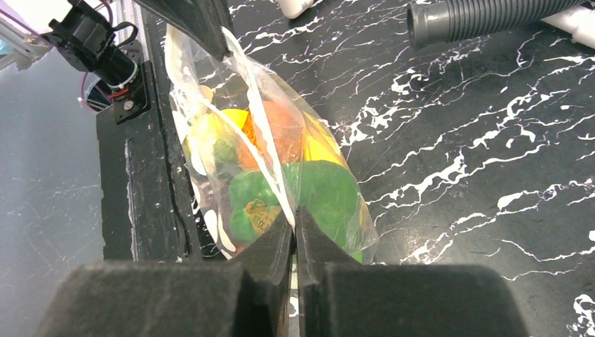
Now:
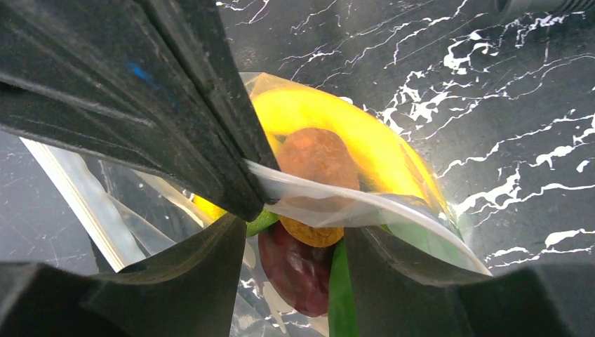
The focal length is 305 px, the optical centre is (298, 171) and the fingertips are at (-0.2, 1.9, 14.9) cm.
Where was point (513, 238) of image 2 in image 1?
[470, 206]
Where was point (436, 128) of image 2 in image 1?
[392, 131]
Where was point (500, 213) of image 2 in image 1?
[454, 187]
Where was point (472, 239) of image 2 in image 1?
[435, 210]
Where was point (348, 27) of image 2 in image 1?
[322, 77]
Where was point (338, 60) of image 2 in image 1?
[316, 97]
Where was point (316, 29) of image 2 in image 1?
[300, 80]
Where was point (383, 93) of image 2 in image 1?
[350, 113]
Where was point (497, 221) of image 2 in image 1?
[453, 194]
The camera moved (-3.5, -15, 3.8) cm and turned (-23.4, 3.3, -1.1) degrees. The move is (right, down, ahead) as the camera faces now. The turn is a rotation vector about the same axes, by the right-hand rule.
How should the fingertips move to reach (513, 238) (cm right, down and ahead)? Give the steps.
Same point in image 1: (470, 206)
Lens distortion: small
Without the rotation = (470, 206) rotated by (23.4, -3.3, 1.1) degrees = (453, 83)
Disparity in y = 83 - 238 = -155 px
Pixels from centre = 83 - 171 = -88 px
Depth = (focal length · move down - pixels from centre · move ahead) / disparity = (305 · (-15) - (-88) · 3.8) / (-155) = (-4575 - (-334.4)) / (-155) = -4240.6 / (-155) = 27.4 cm
Right of the camera ≈ 19.7 cm
Down from the camera ≈ 6.1 cm
From the fingertips = (right, down, depth) - fingertips = (19.7, 6.1, 27.4) - (-0.2, 1.9, 14.9) = (19.9, 4.2, 12.5) cm
Would the fingertips close on that exact spot? no
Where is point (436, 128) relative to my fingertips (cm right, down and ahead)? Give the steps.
Same point in image 1: (392, 131)
Lens distortion: small
Without the rotation = (392, 131) rotated by (23.4, -3.3, 1.1) degrees = (388, -7)
Disparity in y = -7 - 128 = -135 px
Pixels from centre = -7 - 171 = -178 px
Depth = (focal length · move down - pixels from centre · move ahead) / disparity = (305 · (-15) - (-178) · 3.8) / (-135) = (-4575 - (-676.4)) / (-135) = -3898.6 / (-135) = 28.9 cm
Right of the camera = (x - centre x) · depth / focal length = (436 - 298) · 28.9 / 305 = 13.1 cm
Down from the camera = (y - centre y) · depth / focal length = (128 - 171) · 28.9 / 305 = -4.1 cm
From the fingertips = (right, down, depth) - fingertips = (13.1, -4.1, 28.9) - (-0.2, 1.9, 14.9) = (13.3, -6.0, 14.0) cm
Would the fingertips close on that exact spot? no
